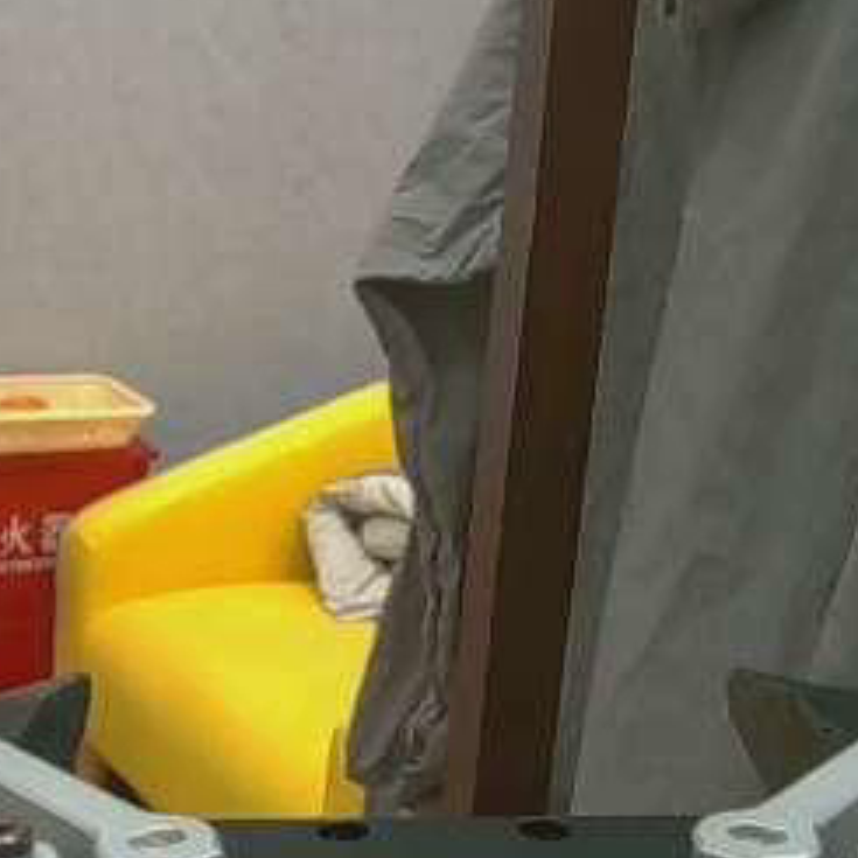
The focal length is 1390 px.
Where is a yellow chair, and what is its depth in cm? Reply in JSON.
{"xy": [215, 663], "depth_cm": 175.0}
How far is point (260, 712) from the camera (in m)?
1.63
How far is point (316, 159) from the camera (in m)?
2.27
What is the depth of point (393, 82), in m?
2.32
